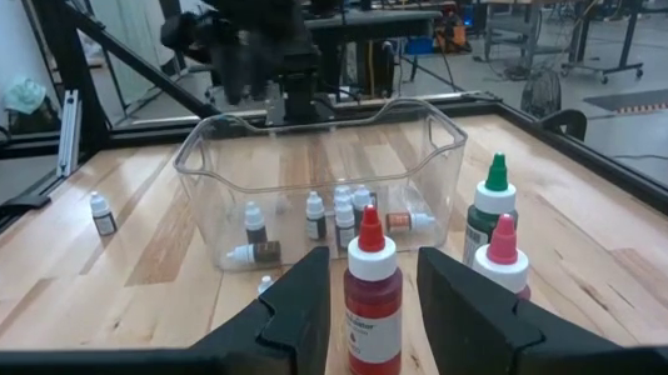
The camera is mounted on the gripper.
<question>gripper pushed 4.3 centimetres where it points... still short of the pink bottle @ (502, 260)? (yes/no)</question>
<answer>Yes.</answer>
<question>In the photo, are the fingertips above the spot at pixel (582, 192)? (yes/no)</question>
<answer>No.</answer>
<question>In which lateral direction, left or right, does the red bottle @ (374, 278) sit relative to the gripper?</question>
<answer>Right.</answer>
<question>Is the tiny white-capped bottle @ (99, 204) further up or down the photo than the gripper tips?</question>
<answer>Up.</answer>
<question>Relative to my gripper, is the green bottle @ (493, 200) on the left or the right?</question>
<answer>Right.</answer>
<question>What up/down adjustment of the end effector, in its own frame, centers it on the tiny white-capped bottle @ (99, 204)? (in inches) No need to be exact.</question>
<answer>Down by 4 inches.</answer>
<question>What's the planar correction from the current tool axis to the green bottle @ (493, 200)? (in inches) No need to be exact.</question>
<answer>Right by 4 inches, then down by 2 inches.</answer>
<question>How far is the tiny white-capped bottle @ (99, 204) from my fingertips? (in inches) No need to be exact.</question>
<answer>17 inches.</answer>
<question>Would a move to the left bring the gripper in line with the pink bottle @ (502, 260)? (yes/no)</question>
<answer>No.</answer>
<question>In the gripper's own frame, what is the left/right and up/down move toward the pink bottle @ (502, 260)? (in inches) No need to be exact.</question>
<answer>Right by 3 inches, then down by 2 inches.</answer>
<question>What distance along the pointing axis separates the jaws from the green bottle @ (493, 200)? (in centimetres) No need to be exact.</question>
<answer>16 centimetres.</answer>
